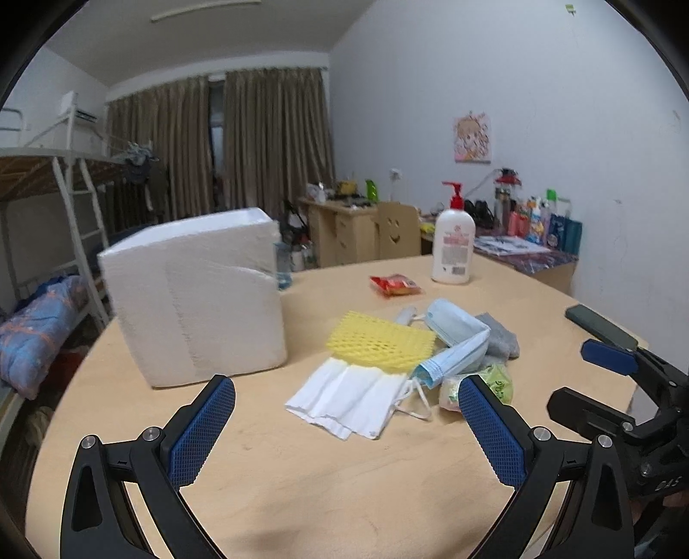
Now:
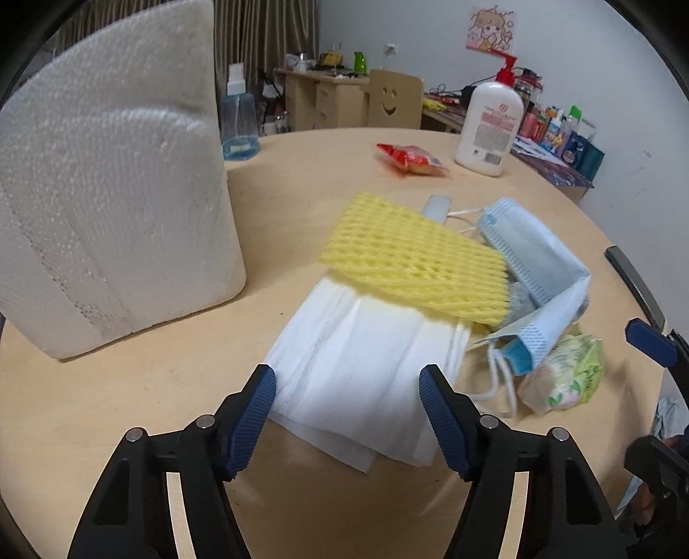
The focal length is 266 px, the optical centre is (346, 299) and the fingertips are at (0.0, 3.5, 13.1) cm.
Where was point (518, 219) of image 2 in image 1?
[445, 309]
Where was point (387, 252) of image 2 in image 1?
[359, 339]
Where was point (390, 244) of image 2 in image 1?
[362, 335]
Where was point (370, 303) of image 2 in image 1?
[354, 367]
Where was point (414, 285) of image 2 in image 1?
[373, 353]
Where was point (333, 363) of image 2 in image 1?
[331, 392]
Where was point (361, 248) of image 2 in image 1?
[346, 339]
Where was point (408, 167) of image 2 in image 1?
[390, 291]
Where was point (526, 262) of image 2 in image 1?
[450, 334]
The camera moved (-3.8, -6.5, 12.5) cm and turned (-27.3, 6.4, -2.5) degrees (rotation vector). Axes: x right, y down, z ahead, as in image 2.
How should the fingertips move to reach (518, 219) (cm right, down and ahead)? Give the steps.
In image 1: (445, 309)
Lens distortion: too large to triangulate
Depth ≈ 15.0 cm
Right of the camera ≈ 12.0 cm
Down from the camera ≈ -5.6 cm
Offset = (right, down, depth) − fingertips = (12.0, -5.6, 15.0) − (0.0, 3.5, 13.1) = (12.0, -9.1, 1.9) cm
Is that point where the fingertips would close? no
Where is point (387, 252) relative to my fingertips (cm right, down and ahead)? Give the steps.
In image 1: (359, 339)
Lens distortion: small
With the camera's turn undone = (359, 339) rotated by (27.3, -6.4, 2.5) degrees = (330, 208)
Disparity in x = 330 − 387 = -57 px
Pixels from centre = 330 − 346 = -16 px
Depth = (focal length × move right − pixels from centre × move ahead) ÷ disparity = (266 × (-3.8) − (-16) × 12.5) ÷ (-57) = (-1010.8 − (-200)) ÷ (-57) = -810.8 ÷ (-57) = 14.2 cm
Right of the camera = (x − centre x) × depth ÷ focal length = (387 − 346) × 14.2 ÷ 266 = 2.2 cm
Down from the camera = (y − centre y) × depth ÷ focal length = (252 − 299) × 14.2 ÷ 266 = -2.5 cm
Offset = (right, down, depth) − fingertips = (2.2, -2.5, 14.2) − (0.0, 3.5, 13.1) = (2.2, -6.0, 1.1) cm
Is that point where the fingertips would close? no
